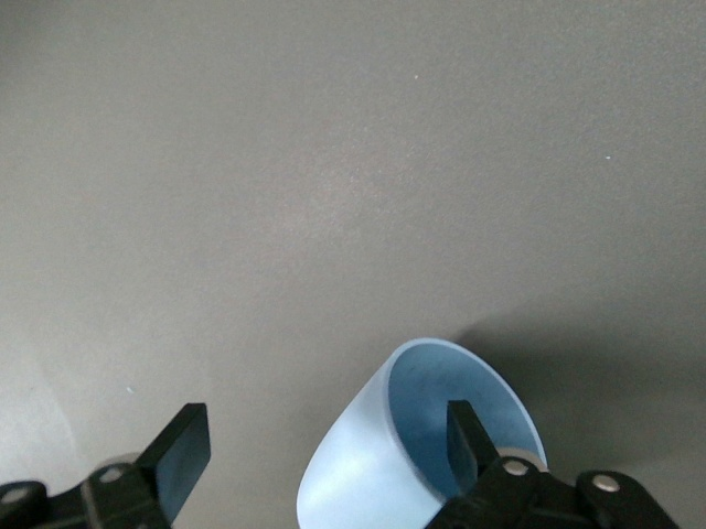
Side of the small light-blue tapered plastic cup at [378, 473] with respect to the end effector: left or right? Right, that's it.
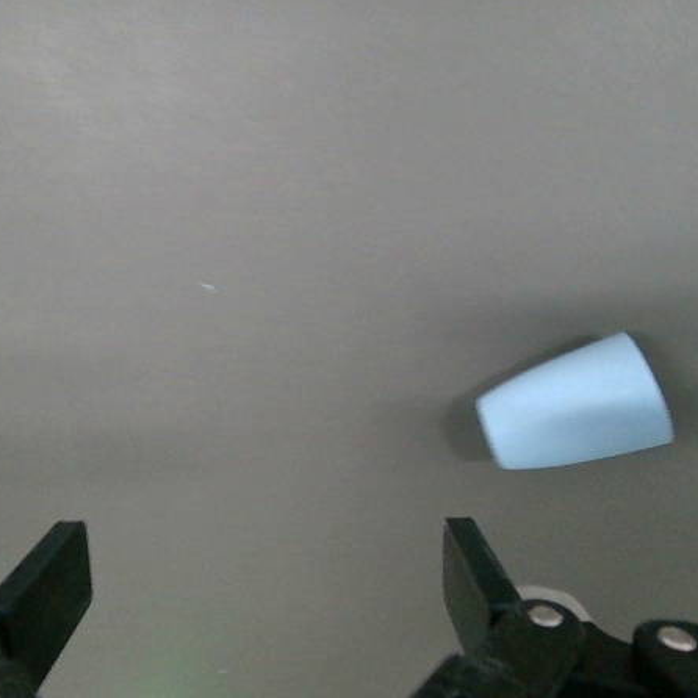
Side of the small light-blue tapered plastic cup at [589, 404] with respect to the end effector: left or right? Right, that's it.
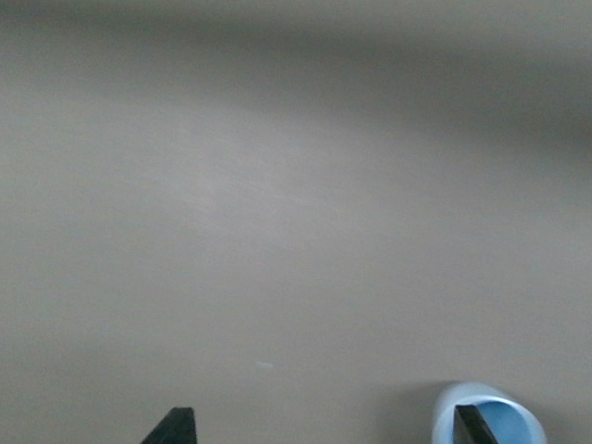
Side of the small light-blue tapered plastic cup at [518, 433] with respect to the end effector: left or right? Right, that's it.
